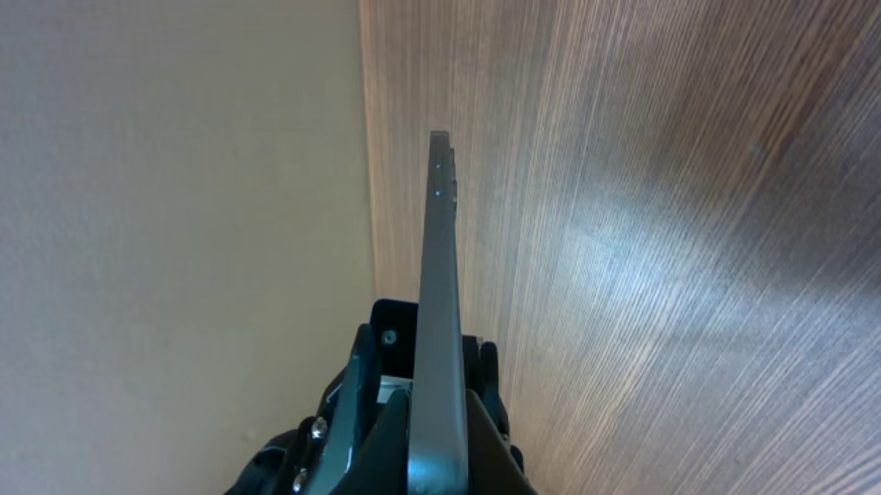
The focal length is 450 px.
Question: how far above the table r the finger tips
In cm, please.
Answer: About 24.3 centimetres

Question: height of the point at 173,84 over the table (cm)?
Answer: About 19.1 centimetres

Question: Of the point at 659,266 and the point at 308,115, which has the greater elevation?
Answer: The point at 308,115

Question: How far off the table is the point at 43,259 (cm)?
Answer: About 33.2 centimetres

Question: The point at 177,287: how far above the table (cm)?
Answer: About 25.0 centimetres

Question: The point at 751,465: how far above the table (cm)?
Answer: About 0.0 centimetres

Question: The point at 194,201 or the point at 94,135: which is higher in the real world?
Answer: The point at 94,135

